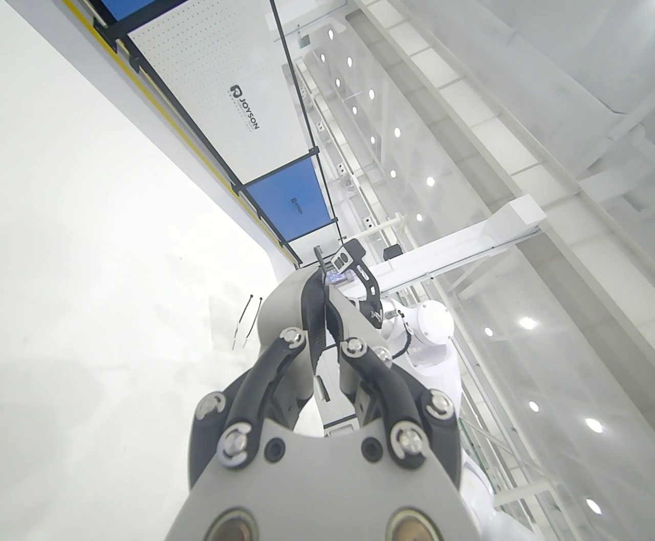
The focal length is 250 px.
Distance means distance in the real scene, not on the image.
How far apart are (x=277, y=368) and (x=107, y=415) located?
0.20 metres

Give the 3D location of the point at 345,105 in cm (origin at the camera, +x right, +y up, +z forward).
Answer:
(56.6, 416.6, 535.2)

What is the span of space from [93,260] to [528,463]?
5.41 metres

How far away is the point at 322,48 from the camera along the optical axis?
5055mm

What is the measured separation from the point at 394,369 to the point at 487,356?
5.13m

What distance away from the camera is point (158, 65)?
1516mm

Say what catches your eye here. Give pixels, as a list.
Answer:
- held zip tie (318,255)

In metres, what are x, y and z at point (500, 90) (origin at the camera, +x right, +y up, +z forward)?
(2.196, 2.376, 2.741)

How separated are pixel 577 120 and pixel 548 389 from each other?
322.6 centimetres

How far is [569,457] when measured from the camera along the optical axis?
289.2cm

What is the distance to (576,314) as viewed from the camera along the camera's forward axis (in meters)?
2.51

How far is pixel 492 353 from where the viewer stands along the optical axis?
3.98 meters

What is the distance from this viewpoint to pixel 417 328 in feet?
1.15

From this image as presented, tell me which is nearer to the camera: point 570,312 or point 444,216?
point 570,312

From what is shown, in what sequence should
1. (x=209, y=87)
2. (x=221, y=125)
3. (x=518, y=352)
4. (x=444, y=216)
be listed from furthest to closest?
(x=444, y=216), (x=518, y=352), (x=221, y=125), (x=209, y=87)

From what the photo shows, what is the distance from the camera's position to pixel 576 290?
8.066ft

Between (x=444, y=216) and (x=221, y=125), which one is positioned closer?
(x=221, y=125)

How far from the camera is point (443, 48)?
10.612ft
